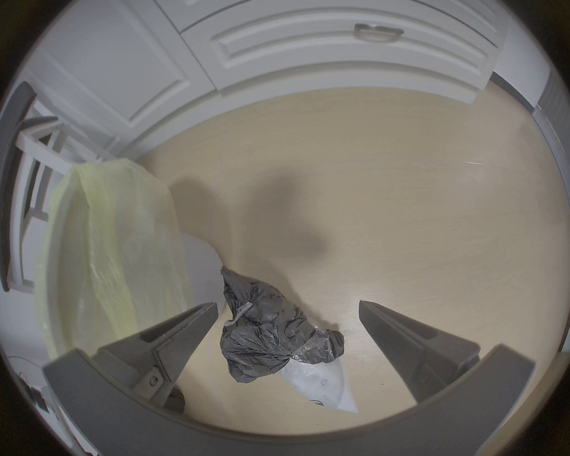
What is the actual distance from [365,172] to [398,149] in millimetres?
97

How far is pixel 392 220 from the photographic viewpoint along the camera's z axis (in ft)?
0.688

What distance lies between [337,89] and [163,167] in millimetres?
556

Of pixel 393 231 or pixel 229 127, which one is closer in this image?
pixel 393 231

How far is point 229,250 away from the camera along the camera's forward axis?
0.857 feet

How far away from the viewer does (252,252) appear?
25.1cm

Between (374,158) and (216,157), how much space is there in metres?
0.339

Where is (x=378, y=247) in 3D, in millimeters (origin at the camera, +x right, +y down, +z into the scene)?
(139, 29, 206)

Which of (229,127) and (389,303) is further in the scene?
(229,127)

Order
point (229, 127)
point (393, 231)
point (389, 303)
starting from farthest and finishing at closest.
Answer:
point (229, 127) → point (393, 231) → point (389, 303)

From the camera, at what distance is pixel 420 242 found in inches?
7.51

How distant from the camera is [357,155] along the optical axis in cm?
24.9

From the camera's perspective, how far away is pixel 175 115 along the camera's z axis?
1.148ft

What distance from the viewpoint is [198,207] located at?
0.998 ft

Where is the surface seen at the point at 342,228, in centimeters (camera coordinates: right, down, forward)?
(8.8, 0.0, 22.6)

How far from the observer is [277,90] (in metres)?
0.320

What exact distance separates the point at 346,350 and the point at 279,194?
272mm

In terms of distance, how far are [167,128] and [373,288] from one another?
28.10 inches

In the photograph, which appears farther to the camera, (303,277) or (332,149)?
(332,149)

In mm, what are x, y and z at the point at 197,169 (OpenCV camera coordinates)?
(-216, -144, 335)

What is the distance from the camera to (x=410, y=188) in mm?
213

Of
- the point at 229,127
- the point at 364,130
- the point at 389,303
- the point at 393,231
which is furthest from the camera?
the point at 229,127

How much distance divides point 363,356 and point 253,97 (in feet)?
1.992
